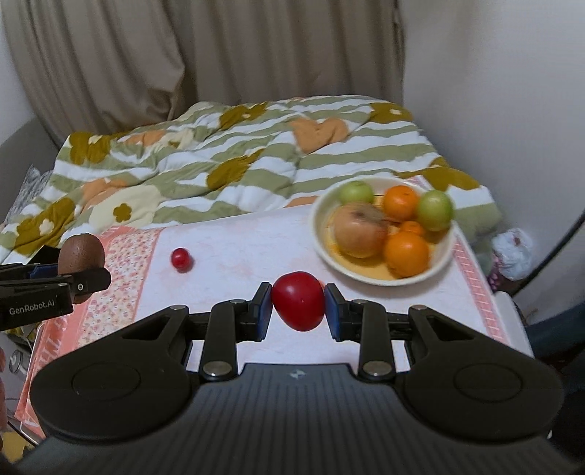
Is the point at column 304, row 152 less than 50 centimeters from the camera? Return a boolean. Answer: false
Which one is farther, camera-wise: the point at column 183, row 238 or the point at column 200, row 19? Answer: The point at column 200, row 19, by depth.
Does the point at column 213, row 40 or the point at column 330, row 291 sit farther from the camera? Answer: I'd go with the point at column 213, row 40.
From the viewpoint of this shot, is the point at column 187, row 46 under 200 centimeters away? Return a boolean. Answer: true
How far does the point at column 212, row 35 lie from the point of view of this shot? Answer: Approximately 106.2 centimeters.
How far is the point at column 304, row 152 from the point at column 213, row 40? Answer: ~82.5 centimeters
